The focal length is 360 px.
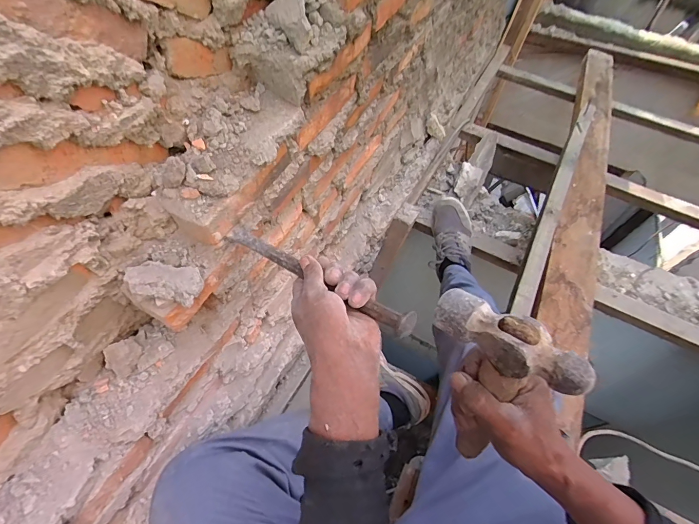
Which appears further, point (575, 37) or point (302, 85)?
point (575, 37)

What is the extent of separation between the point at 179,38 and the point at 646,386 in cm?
145.0

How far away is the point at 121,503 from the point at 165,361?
20.4 centimetres

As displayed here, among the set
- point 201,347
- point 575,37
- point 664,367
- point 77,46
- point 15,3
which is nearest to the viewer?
point 15,3

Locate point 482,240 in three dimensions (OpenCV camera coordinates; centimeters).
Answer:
(40.0, -6.6, 108.5)

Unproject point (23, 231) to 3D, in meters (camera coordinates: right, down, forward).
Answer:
(-0.308, -0.029, 0.340)

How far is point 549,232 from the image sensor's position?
884mm

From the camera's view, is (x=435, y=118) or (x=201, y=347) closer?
(x=201, y=347)

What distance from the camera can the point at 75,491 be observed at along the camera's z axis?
426mm

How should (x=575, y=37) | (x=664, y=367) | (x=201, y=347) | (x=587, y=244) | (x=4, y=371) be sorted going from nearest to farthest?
(x=4, y=371), (x=201, y=347), (x=587, y=244), (x=664, y=367), (x=575, y=37)

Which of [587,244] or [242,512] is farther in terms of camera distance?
[587,244]

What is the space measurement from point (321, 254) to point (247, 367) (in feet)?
0.963

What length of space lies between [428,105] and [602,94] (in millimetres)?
803

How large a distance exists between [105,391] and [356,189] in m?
0.607

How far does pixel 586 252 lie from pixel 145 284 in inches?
38.54

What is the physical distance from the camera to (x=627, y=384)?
1.150m

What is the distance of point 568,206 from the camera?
985mm

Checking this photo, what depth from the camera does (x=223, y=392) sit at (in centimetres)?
63.0

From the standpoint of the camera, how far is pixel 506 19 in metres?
1.450

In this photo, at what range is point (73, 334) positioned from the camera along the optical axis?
0.415 m

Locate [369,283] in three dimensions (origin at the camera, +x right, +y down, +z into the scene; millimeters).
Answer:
(20, 21, 361)

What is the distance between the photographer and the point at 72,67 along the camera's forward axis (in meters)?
0.309

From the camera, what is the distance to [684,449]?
112.5 centimetres
